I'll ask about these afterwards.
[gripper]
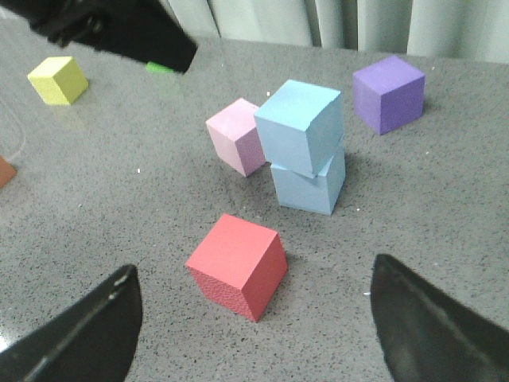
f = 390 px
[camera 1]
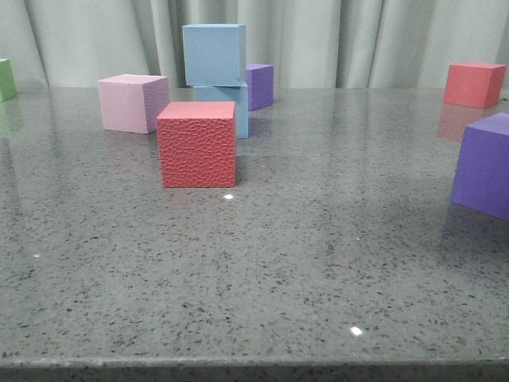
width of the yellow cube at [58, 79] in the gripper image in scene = 0.089 m
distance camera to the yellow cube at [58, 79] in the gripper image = 0.685 m
